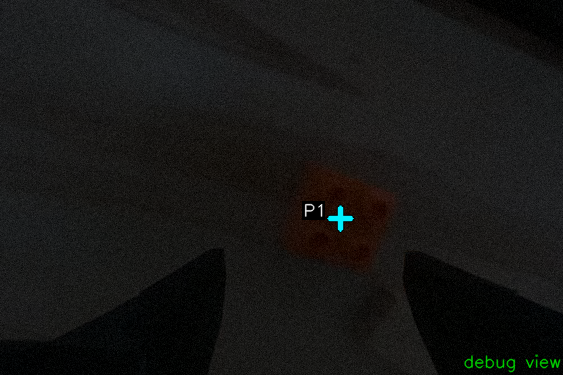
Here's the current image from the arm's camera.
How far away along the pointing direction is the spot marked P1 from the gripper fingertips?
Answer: 23 mm
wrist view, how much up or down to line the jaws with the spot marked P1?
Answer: up 5 mm
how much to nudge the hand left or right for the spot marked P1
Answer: right 9 mm
